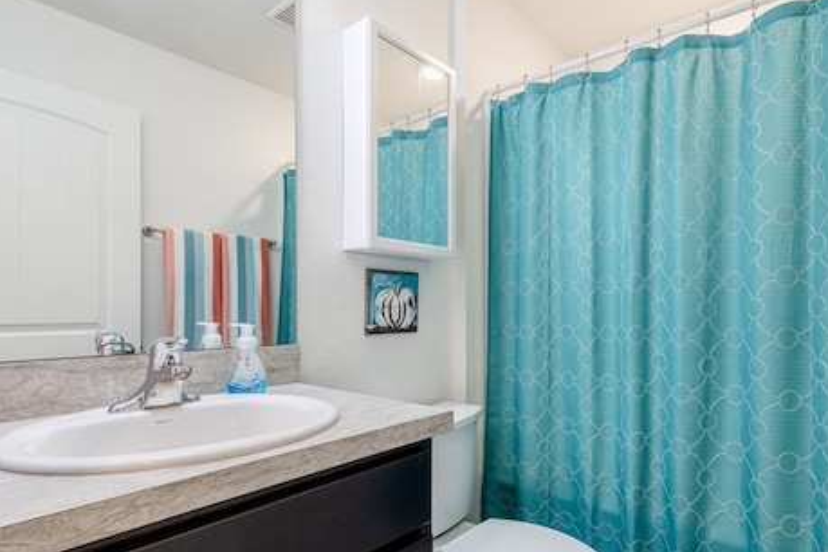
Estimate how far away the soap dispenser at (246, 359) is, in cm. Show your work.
Edge pixels: (246, 323), (246, 393)
True span: about 15.1 cm
Span in pixels = 393 - 323 = 70 px
Focal length: about 470 px
Distance from the camera = focal length * true span / span in pixels = 470 * 15.1 / 70 = 101.4 cm
